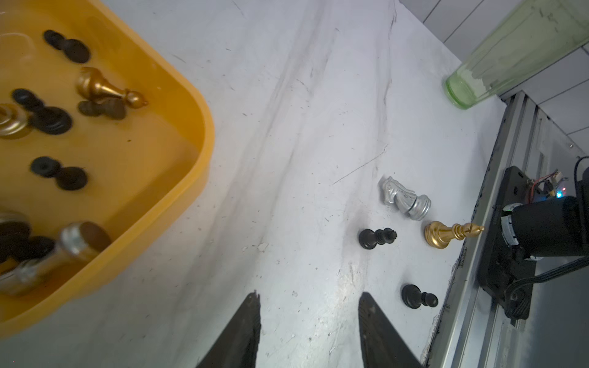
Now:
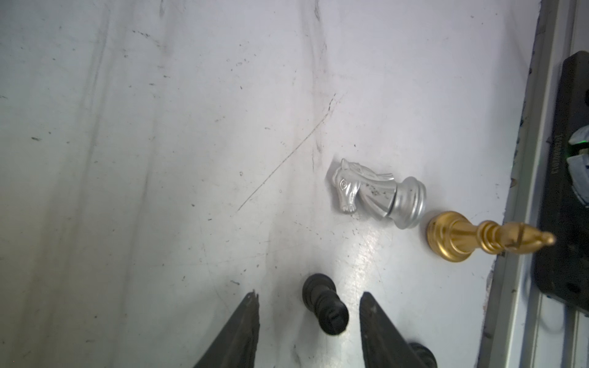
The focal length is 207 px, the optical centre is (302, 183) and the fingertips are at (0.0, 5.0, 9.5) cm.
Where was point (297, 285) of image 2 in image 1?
[356, 233]
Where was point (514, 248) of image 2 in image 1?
[468, 233]
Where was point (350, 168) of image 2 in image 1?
[393, 182]
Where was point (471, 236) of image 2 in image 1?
[449, 232]
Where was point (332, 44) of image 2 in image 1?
[389, 119]
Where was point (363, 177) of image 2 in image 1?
[400, 188]
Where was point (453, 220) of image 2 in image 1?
[439, 224]
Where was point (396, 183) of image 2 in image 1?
[416, 196]
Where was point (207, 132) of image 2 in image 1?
[324, 140]
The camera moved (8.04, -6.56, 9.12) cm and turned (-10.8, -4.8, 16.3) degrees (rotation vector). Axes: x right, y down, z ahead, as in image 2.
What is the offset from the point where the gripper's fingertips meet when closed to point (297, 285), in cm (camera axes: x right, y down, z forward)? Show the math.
In image 1: (356, 233)
Lens distortion: small
Without the rotation = (356, 233) rotated by (10.8, 4.8, -16.3) degrees = (380, 175)
Disparity in y = 175 - 285 = -110 px
Pixels from centre = 175 - 183 = -8 px
Depth = (focal length * move down - pixels from centre * move ahead) / disparity = (207 * (-6.56) - (-8) * 9.12) / (-110) = (-1357.92 - (-72.96)) / (-110) = -1284.96 / (-110) = 11.7 cm
Right of the camera ≈ -0.2 cm
Down from the camera ≈ 5.4 cm
Offset = (right, down, depth) - fingertips = (-0.2, 5.4, 11.7) - (0.0, 5.0, 9.5) = (-0.2, 0.4, 2.2) cm
Between the fingers? no
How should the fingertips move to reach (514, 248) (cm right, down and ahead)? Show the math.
In image 1: (468, 233)
Lens distortion: small
Without the rotation = (468, 233) rotated by (10.8, 4.8, -16.3) degrees = (500, 142)
Disparity in y = 142 - 248 = -106 px
Pixels from centre = 142 - 183 = -41 px
Depth = (focal length * move down - pixels from centre * move ahead) / disparity = (207 * (-6.56) - (-41) * 9.12) / (-106) = (-1357.92 - (-373.92)) / (-106) = -984 / (-106) = 9.3 cm
Right of the camera ≈ 9.6 cm
Down from the camera ≈ 2.7 cm
Offset = (right, down, depth) - fingertips = (9.6, 2.7, 9.3) - (0.0, 5.0, 9.5) = (9.6, -2.3, -0.2) cm
Between the fingers? no
